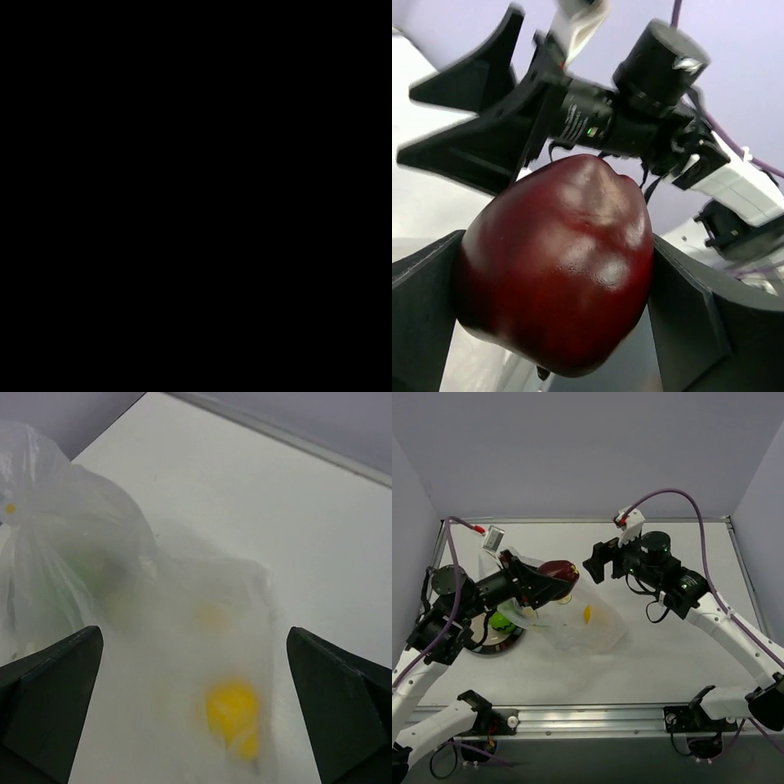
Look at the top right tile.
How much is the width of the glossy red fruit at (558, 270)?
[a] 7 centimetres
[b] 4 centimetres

[a] 7 centimetres

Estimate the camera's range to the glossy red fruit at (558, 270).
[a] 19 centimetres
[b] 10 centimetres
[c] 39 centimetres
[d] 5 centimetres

[b] 10 centimetres

